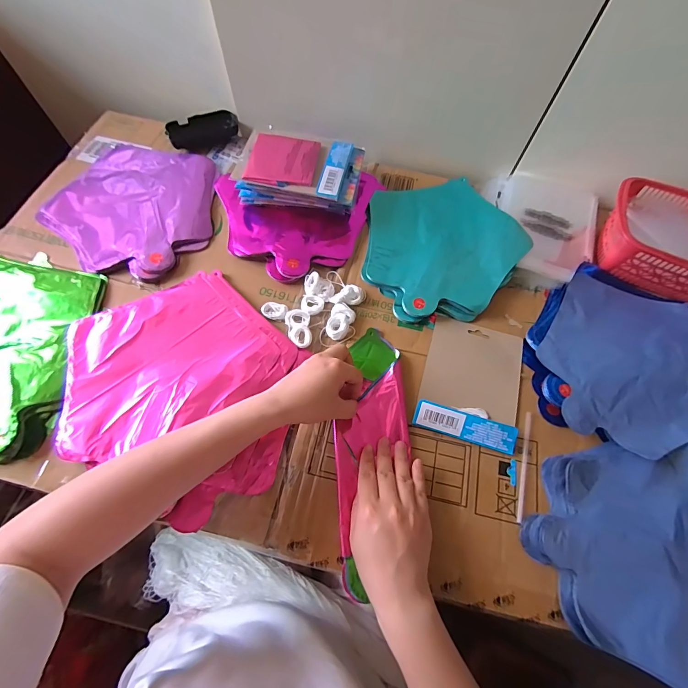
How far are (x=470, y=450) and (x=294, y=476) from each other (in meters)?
0.198

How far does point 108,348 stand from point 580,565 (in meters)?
0.556

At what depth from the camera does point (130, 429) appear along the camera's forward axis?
0.376 m

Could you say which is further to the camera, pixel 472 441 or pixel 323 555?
pixel 472 441

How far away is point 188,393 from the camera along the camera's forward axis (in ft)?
1.289

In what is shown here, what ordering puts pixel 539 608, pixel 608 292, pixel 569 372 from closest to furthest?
1. pixel 539 608
2. pixel 569 372
3. pixel 608 292

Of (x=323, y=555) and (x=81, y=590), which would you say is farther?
(x=81, y=590)

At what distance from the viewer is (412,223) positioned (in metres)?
0.528

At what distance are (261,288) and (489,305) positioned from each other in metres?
0.311

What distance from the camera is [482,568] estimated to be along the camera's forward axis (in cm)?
35.1

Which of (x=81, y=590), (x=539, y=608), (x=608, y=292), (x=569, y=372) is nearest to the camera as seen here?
(x=539, y=608)

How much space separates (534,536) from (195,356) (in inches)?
16.30

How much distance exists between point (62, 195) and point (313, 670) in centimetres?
68.3

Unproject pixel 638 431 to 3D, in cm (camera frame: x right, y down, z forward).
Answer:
(33.0, 9.8, 39.2)

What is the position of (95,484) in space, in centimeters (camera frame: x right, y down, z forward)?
(-18.9, 10.7, 26.7)

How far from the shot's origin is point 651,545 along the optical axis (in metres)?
0.359

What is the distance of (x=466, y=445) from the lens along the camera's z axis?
1.303ft

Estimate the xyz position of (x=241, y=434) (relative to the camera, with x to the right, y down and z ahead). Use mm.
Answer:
(-90, 80, 309)

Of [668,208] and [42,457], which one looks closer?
[42,457]

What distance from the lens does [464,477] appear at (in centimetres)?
38.5

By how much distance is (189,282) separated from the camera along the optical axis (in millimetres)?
465

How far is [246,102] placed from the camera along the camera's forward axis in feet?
1.864

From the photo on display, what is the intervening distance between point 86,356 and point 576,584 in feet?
1.873
